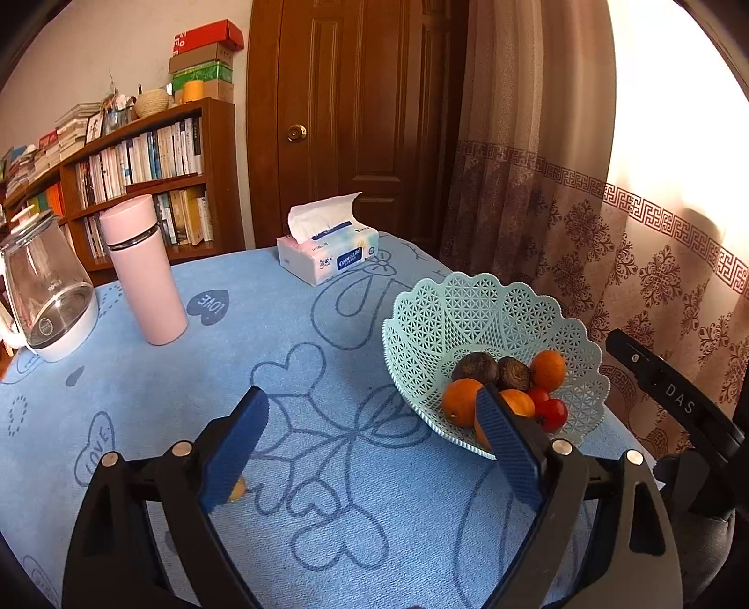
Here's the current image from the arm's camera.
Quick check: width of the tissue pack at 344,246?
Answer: 64 mm
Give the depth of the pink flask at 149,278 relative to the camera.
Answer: 230 mm
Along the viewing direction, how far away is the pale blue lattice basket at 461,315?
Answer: 307 mm
